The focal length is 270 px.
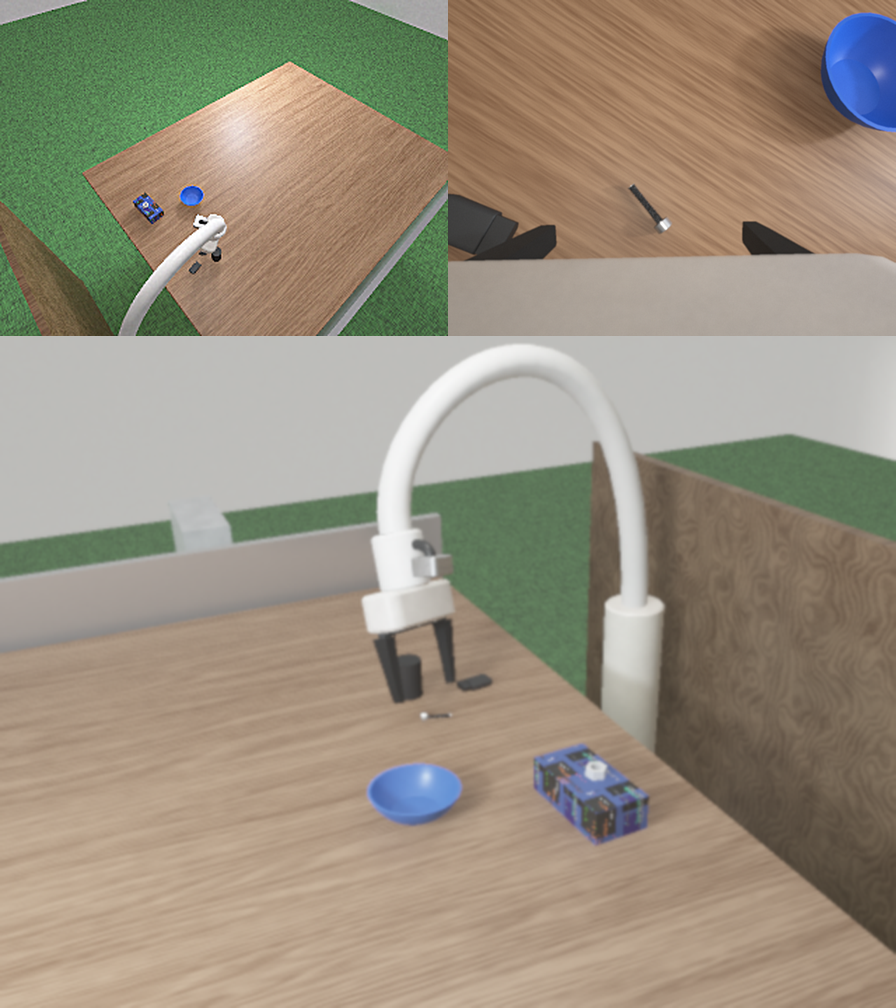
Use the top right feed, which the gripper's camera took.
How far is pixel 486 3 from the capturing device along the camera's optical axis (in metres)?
0.19

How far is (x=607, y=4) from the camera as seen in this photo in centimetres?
20.5

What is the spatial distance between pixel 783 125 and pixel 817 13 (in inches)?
4.63

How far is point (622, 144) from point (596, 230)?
0.197 feet

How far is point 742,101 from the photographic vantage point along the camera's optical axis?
21.1 cm

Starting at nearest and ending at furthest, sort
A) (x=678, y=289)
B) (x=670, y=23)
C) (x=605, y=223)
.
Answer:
(x=678, y=289)
(x=605, y=223)
(x=670, y=23)

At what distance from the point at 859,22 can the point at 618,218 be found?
0.24 meters

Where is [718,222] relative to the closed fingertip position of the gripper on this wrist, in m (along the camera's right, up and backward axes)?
(0.045, -0.003, -0.043)

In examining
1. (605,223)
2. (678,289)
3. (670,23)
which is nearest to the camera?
(678,289)

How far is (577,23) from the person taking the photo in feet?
0.65

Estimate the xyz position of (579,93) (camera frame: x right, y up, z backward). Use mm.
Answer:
(-65, 53, -188)

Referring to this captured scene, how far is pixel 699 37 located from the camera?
214mm

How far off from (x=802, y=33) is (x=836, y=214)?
157mm

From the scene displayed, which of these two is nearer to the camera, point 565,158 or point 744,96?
point 565,158

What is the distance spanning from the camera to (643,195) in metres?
0.18

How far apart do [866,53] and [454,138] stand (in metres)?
0.32

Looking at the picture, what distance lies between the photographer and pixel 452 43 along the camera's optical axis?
0.585ft

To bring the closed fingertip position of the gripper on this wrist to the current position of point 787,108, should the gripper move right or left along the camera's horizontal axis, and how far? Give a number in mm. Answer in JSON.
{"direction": "right", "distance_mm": 106}

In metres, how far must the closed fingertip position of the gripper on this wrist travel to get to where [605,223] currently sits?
0.04

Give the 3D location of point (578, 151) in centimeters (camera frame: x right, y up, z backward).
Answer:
(-6.3, 1.1, -18.1)

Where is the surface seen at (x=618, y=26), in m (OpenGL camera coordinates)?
(-0.041, 0.108, -0.203)

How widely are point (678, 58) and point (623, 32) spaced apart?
4.6cm

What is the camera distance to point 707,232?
18.7cm

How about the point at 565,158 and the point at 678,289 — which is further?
the point at 565,158

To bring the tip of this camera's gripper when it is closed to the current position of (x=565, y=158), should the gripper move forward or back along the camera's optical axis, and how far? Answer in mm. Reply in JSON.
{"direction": "forward", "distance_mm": 32}

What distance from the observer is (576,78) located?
0.19 m

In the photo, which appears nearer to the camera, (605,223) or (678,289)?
(678,289)
